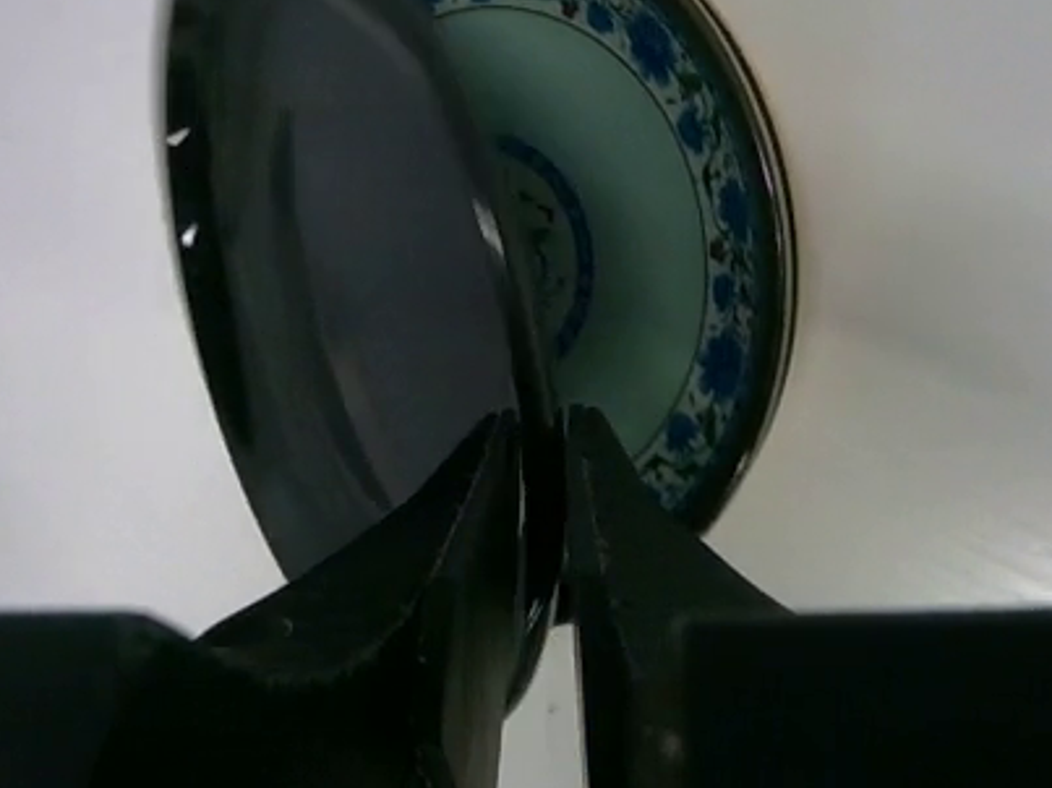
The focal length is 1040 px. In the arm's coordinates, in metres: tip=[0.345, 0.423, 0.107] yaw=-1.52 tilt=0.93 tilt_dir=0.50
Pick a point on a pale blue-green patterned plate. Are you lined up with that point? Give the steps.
Pale blue-green patterned plate: at (640, 225)
Where the gripper would land if lowered straight down: (695, 383)
Offset right in the image: about -0.011 m
Offset up in the image: about 0.030 m
Image right, in the arm's axes = (cos(yaw), sin(yaw)) = (cos(-1.52), sin(-1.52)) = (0.051, -0.999)
Image up, in the arm's axes = (-sin(yaw), cos(yaw)) = (0.999, 0.051)
Move = offset right * image right + offset up * image up = -0.011 * (0.051, -0.999) + 0.030 * (0.999, 0.051) = (0.029, 0.013) m
New position = tip + move = (0.345, 0.423) + (0.029, 0.013) = (0.374, 0.436) m
Distance to move = sqrt(0.029^2 + 0.013^2) = 0.032 m
Lined up (within 0.02 m)? 0.032 >= 0.02, so no
